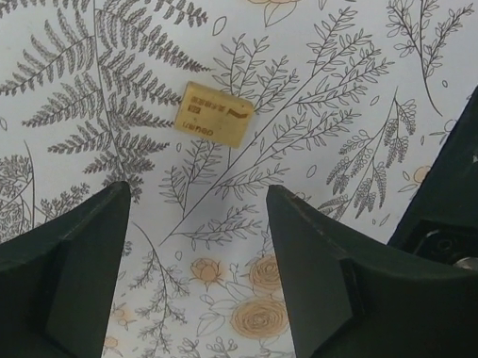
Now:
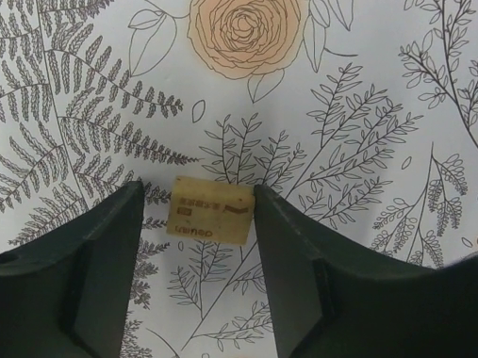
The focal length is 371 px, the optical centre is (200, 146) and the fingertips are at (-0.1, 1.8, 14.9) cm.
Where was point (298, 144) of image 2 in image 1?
[294, 70]
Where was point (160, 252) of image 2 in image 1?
[160, 150]
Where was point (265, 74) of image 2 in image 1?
[280, 4]
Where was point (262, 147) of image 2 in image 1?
[265, 67]
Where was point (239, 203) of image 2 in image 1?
[241, 109]
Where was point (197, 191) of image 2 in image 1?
[207, 94]
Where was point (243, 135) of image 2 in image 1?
[252, 54]
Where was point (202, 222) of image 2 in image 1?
[206, 122]
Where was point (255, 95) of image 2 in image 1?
[268, 20]
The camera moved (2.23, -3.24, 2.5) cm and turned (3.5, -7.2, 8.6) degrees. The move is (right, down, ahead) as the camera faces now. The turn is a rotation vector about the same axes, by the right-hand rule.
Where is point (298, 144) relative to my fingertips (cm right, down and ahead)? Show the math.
In image 1: (294, 70)
Lens distortion: small
With the camera's turn undone = (294, 70) rotated by (-3.5, 7.2, -8.6) degrees = (333, 74)
Shift in y = 74 - 144 = -70 px
Pixels from centre = 74 - 146 = -72 px
Depth = (focal length * move down - pixels from centre * move ahead) / shift = (371 * (-3.24) - (-72) * 2.5) / (-70) = (-1202.04 - (-180)) / (-70) = -1022.04 / (-70) = 14.6 cm
Right of the camera = (x - centre x) * depth / focal length = (298 - 200) * 14.6 / 371 = 3.9 cm
Down from the camera = (y - centre y) * depth / focal length = (144 - 146) * 14.6 / 371 = -0.1 cm
From the fingertips = (right, down, depth) - fingertips = (3.9, -0.1, 14.6) - (-0.1, 1.8, 14.9) = (4.0, -1.9, -0.3) cm
Between the fingers? maybe
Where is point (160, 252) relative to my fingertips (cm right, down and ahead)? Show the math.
In image 1: (160, 150)
Lens distortion: small
With the camera's turn undone = (160, 150) rotated by (-3.5, 7.2, -8.6) degrees = (209, 175)
Shift in y = 175 - 252 = -77 px
Pixels from centre = 175 - 146 = 29 px
Depth = (focal length * move down - pixels from centre * move ahead) / shift = (371 * (-3.24) - 29 * 2.5) / (-77) = (-1202.04 - 72.5) / (-77) = -1274.54 / (-77) = 16.6 cm
Right of the camera = (x - centre x) * depth / focal length = (160 - 200) * 16.6 / 371 = -1.8 cm
Down from the camera = (y - centre y) * depth / focal length = (252 - 146) * 16.6 / 371 = 4.7 cm
From the fingertips = (right, down, depth) - fingertips = (-1.8, 4.7, 16.6) - (-0.1, 1.8, 14.9) = (-1.7, 2.9, 1.7) cm
Between the fingers? no
